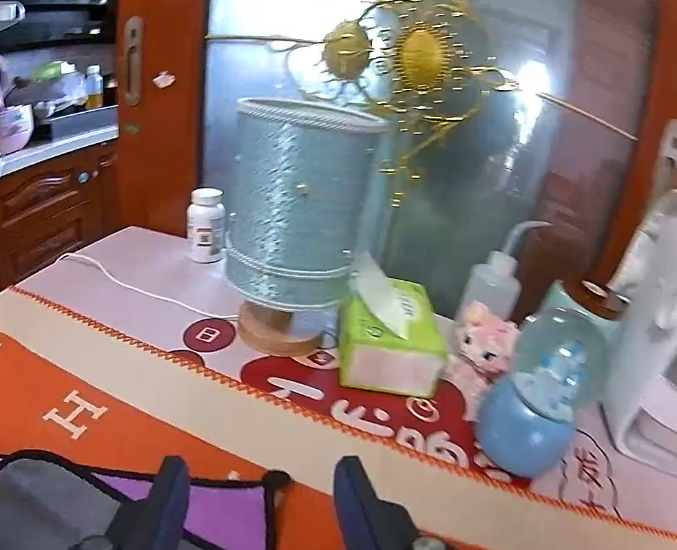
proximity winner the point at x=142, y=452 vs the point at x=346, y=3: point at x=142, y=452
straight-line distance the point at x=591, y=473 to the point at x=129, y=244 (cm): 70.5
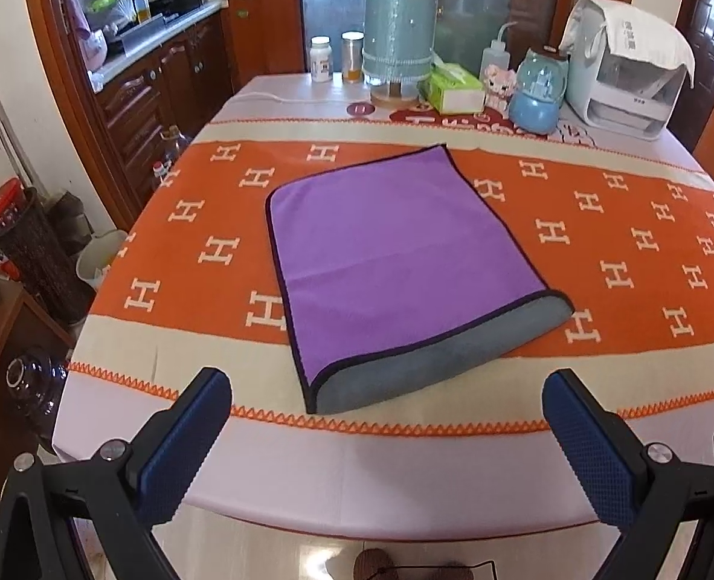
proximity winner the point at x=343, y=406 vs the point at x=121, y=34: point at x=343, y=406
straight-line distance the point at x=121, y=34 to the point at x=562, y=88 (cm): 166.4
